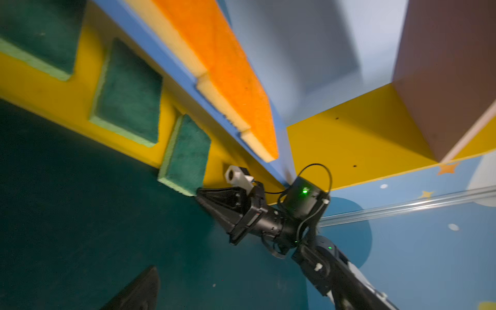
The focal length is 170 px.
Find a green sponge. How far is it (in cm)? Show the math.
Position in the image: (181, 173)
Opposite edges: (177, 190), (197, 125)
Size in pixels = √((197 − 177)² + (190 − 125)²) = 68 px
True size ≈ 11.0 cm
Depth = focal length × true size ÷ size in pixels = 170 × 11.0 ÷ 68 = 27.5 cm
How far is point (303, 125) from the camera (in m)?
0.468
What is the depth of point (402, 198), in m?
0.781
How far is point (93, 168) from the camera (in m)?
0.187
